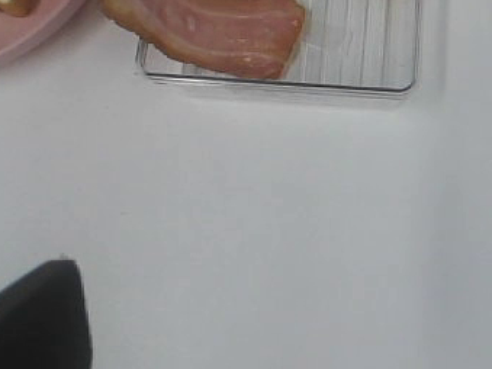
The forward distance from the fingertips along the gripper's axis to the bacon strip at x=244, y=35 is 27 centimeters.
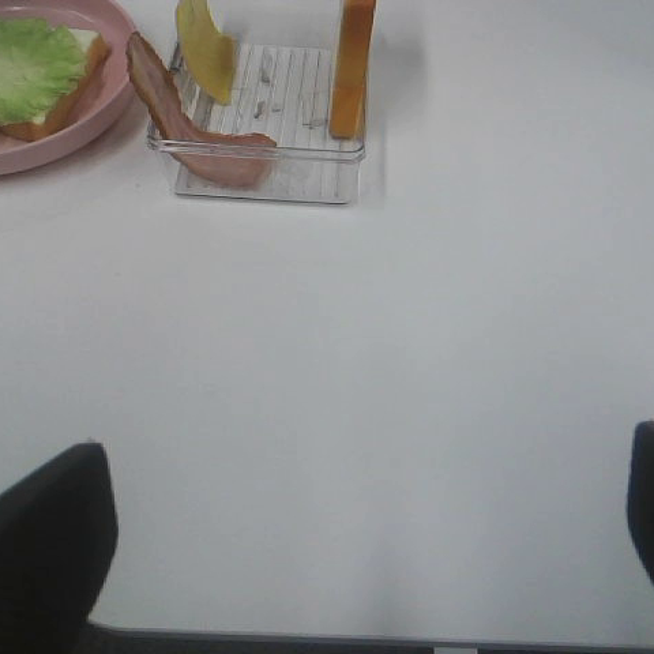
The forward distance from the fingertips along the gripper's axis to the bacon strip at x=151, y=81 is 33 centimeters.
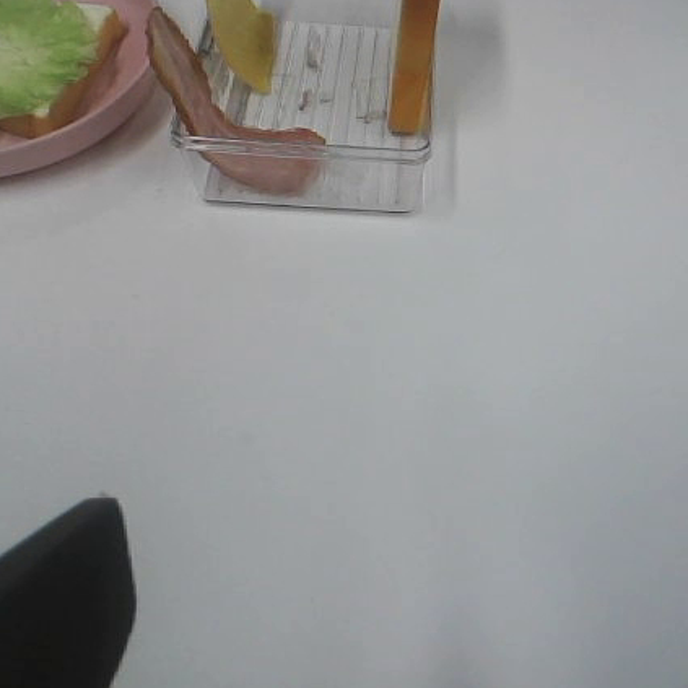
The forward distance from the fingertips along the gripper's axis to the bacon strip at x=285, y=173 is 34 centimeters.
